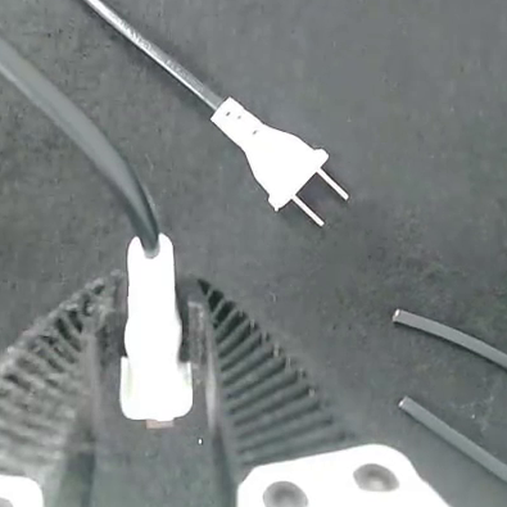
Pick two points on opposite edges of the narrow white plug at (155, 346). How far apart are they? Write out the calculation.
Actual span ≈ 3.3 cm
Opposite edges: (155, 256), (155, 420)
Span in pixels = 420 - 256 = 164 px
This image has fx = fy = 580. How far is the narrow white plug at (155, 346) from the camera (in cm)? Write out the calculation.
Distance from the camera = focal length · actual span / span in pixels = 580 · 3.3 / 164 = 11.7 cm
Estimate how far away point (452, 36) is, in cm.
20.5
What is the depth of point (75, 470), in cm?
8.6
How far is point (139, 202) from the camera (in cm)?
11.1
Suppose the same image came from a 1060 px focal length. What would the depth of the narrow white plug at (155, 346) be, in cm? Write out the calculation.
Distance from the camera = focal length · actual span / span in pixels = 1060 · 3.3 / 164 = 21.3 cm
